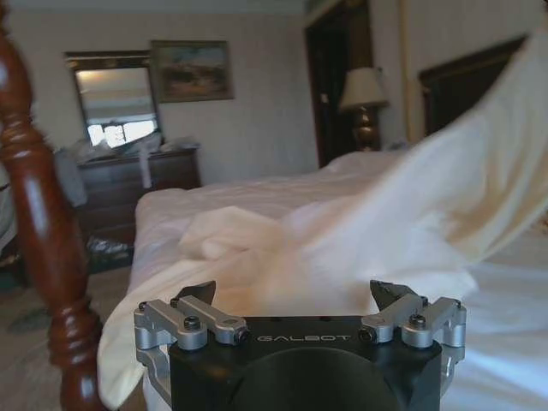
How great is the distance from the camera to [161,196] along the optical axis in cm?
150.9

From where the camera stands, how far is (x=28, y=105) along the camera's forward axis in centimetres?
58.3

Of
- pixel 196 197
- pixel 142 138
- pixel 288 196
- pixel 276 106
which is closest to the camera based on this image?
pixel 288 196

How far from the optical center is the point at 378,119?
120.73 inches

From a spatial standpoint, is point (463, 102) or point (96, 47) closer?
point (463, 102)

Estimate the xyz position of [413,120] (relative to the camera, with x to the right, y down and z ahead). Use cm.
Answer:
(111.0, -72.1, 270.1)

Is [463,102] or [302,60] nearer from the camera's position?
[463,102]

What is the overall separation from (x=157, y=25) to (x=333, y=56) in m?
1.961

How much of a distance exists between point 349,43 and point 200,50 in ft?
5.061

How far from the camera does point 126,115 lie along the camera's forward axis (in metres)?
3.317

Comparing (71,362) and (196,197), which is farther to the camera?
(196,197)

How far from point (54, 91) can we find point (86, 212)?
1219mm

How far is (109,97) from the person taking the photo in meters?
3.238

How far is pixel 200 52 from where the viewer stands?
11.664 ft

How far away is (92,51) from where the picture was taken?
10.310ft

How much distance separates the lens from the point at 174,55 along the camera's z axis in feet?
11.335

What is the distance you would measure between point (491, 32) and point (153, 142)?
2.687 meters

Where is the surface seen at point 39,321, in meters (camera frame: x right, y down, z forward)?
(-1.334, 0.631, 1.890)

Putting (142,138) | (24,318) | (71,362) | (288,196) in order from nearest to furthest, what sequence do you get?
(71,362)
(288,196)
(24,318)
(142,138)

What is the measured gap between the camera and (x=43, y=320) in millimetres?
1897

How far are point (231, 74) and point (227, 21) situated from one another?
545 mm

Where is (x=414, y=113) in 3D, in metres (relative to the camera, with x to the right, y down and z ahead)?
(1.109, -0.770, 2.680)

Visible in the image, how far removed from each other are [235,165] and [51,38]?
2056 mm
